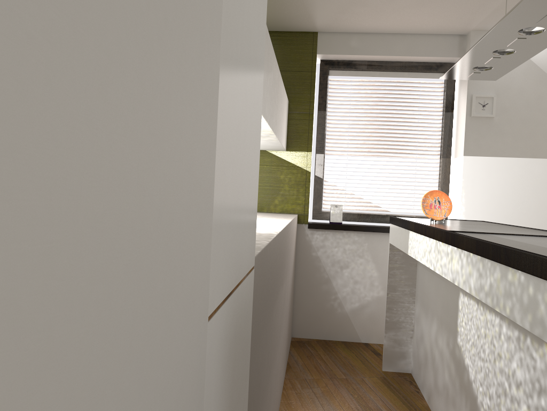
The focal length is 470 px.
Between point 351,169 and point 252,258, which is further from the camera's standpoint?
point 351,169

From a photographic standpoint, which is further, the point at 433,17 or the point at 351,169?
the point at 351,169

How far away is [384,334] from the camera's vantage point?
3.46 metres

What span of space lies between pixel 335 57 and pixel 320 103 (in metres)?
0.41

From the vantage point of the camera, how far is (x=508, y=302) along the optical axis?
4.34ft

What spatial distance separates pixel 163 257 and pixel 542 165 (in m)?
4.12

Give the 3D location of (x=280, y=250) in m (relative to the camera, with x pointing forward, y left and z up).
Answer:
(2.20, -0.03, -0.21)

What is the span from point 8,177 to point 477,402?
7.57 feet

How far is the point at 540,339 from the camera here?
155 cm

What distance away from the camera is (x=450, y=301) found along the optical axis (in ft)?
8.46

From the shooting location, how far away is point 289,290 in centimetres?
326

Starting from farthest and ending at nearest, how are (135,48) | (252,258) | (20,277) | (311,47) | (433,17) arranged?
(311,47)
(433,17)
(252,258)
(135,48)
(20,277)

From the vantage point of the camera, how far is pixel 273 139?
3.30 m

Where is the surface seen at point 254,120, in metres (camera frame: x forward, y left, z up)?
(1.06, 0.04, 0.19)

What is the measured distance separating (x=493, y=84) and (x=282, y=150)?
5.93 ft

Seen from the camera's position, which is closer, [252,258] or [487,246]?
[252,258]

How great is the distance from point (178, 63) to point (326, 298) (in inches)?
151

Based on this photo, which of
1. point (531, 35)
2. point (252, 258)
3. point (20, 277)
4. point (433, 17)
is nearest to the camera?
point (20, 277)

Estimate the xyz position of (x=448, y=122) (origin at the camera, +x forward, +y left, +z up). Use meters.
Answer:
(4.17, -1.54, 0.73)

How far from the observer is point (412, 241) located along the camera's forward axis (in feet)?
8.73

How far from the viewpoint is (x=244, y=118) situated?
3.05 ft

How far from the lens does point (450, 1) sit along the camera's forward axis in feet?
10.9

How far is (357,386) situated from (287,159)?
1938 millimetres
